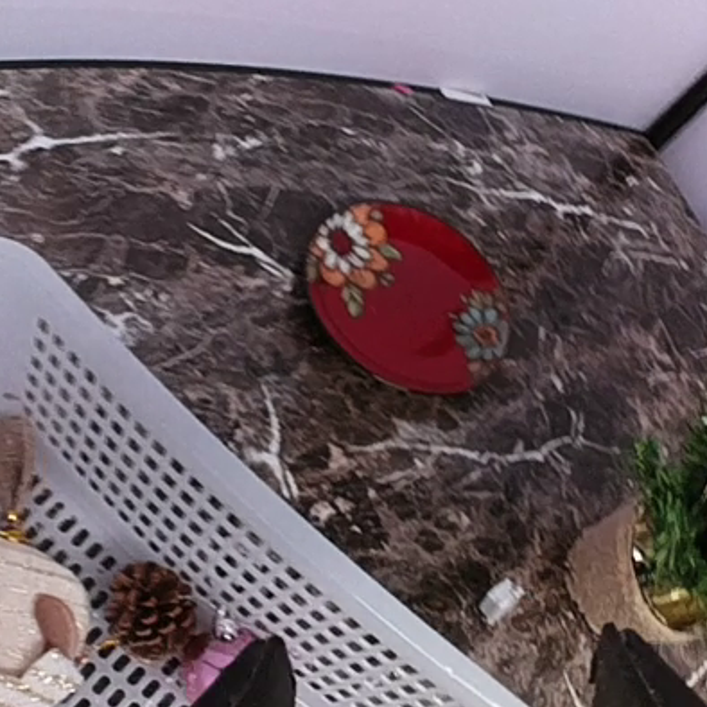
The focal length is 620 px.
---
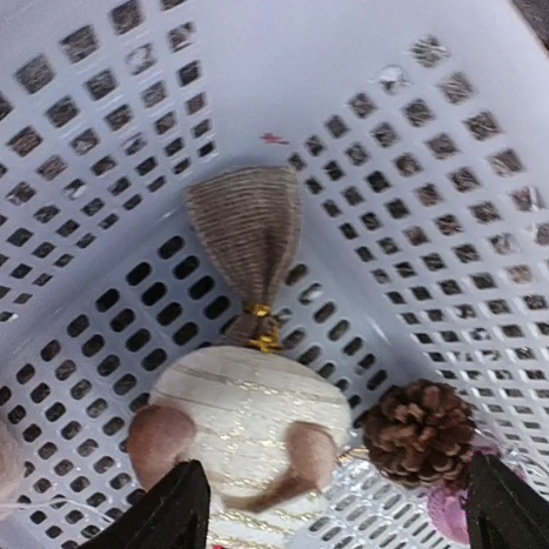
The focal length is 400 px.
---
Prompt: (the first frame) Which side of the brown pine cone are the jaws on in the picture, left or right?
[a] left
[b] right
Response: [b] right

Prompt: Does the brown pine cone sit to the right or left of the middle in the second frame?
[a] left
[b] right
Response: [b] right

